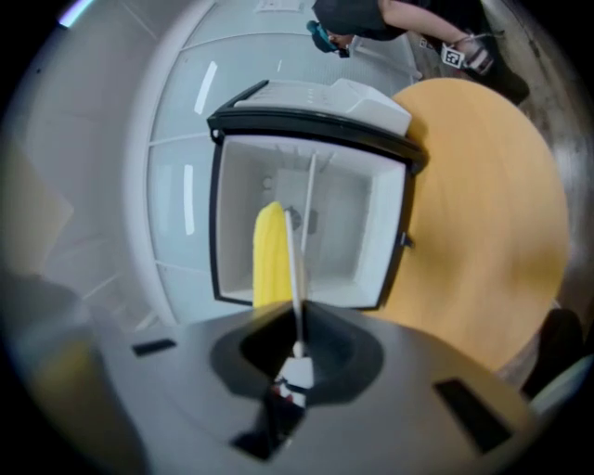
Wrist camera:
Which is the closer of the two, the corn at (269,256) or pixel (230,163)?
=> The corn at (269,256) is nearer.
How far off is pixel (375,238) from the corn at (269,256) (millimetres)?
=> Just about 337 millimetres.
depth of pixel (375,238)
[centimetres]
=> 36.5 centimetres, roughly.
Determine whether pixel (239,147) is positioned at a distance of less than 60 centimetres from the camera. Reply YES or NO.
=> YES
